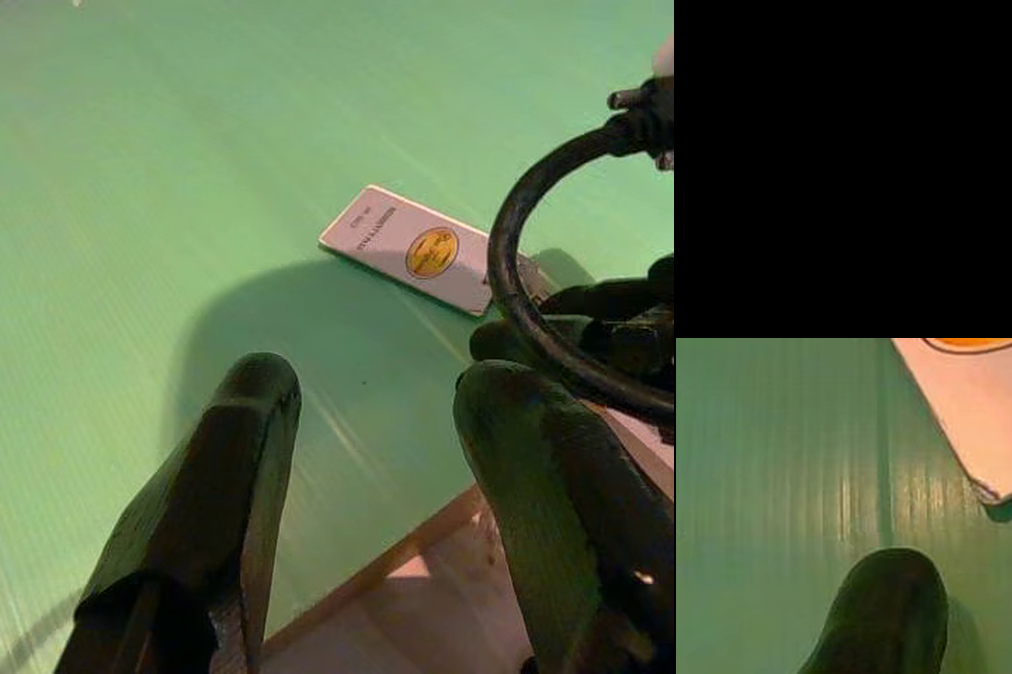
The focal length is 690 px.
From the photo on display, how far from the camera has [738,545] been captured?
0.425 feet

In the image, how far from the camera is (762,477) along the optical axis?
133 millimetres

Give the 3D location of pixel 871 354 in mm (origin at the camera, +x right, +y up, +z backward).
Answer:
(6, 28, -134)

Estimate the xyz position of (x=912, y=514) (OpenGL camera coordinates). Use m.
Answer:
(0.012, -0.002, -0.120)

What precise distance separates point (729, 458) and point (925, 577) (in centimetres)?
5.0

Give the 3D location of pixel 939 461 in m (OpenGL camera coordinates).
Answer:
(0.017, 0.008, -0.122)

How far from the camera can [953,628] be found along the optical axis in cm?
11.0

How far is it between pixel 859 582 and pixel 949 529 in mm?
22

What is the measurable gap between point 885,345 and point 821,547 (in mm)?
40

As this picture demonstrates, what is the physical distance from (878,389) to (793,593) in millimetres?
40

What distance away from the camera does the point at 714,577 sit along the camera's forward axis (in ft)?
0.422

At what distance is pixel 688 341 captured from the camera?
0.488 ft

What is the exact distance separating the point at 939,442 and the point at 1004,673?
0.043m

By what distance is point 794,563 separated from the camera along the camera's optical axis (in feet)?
0.409

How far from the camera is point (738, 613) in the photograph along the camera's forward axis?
0.410 ft

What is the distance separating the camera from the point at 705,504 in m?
0.135

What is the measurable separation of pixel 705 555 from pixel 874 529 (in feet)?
0.103

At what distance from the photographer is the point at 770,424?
136mm
